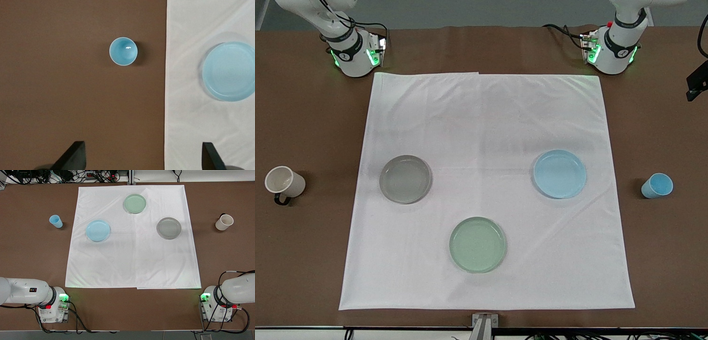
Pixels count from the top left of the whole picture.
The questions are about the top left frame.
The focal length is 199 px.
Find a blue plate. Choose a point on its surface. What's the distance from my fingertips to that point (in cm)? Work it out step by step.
Where the fingertips would meet: at (143, 153), depth: about 16.4 cm
Blue plate: at (233, 71), depth: about 61.0 cm
Ahead = object depth - fingertip depth = 61.0 - 16.4 = 44.6 cm
Right of the fingertips: about 24.9 cm
Down from the fingertips: about -8.4 cm
Distance = sqrt(ahead^2 + right^2 + down^2) = sqrt(44.6^2 + 24.9^2 + (-8.4)^2) = 51.8 cm
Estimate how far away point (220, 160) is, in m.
0.121
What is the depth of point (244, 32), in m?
0.595
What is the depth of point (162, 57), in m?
0.616
